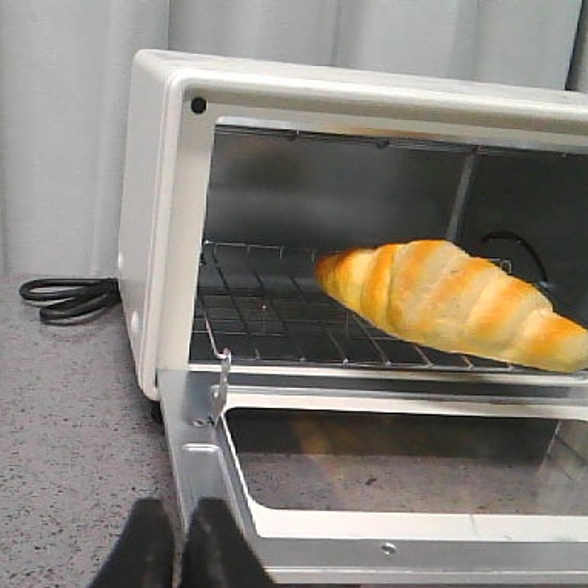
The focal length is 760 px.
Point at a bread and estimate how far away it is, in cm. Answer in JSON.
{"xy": [444, 299], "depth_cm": 39.9}
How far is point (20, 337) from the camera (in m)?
0.56
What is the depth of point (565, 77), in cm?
72.8
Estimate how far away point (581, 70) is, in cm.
72.7
